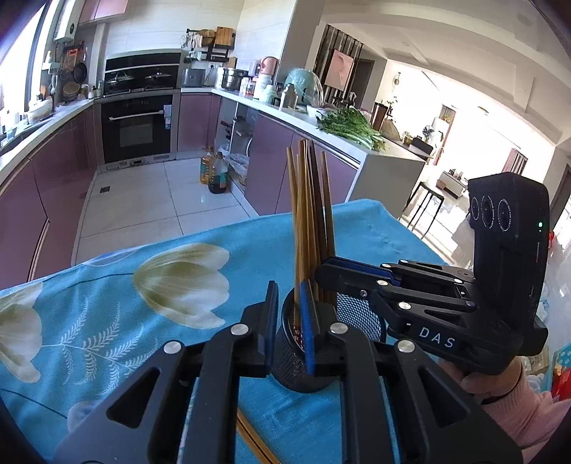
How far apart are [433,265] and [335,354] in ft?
0.495

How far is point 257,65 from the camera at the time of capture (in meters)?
1.454

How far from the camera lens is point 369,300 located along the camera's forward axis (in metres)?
0.125

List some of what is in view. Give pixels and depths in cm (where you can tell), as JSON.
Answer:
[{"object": "black mesh holder", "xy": [303, 367]}, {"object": "stool", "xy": [431, 192], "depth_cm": 193.5}, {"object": "blue flowered cloth", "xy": [143, 285], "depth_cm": 21.8}]

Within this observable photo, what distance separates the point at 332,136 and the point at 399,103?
449.9cm

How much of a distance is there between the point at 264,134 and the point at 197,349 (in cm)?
128.2

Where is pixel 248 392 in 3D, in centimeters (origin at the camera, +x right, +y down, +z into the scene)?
(-3.9, 15.9, 17.1)

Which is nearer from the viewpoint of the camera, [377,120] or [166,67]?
[377,120]

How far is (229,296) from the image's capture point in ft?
0.835

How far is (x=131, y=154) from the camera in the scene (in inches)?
67.40

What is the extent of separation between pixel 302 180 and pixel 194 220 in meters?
1.455

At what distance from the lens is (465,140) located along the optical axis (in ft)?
12.126

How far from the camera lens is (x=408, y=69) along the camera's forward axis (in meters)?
3.306

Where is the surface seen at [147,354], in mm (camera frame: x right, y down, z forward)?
(-146, 129, 167)

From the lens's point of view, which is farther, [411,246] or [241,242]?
[411,246]

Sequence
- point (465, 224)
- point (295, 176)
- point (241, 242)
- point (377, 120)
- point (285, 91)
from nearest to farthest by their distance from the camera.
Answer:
1. point (295, 176)
2. point (241, 242)
3. point (377, 120)
4. point (285, 91)
5. point (465, 224)

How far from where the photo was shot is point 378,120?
1018 millimetres

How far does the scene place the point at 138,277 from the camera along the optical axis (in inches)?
8.69
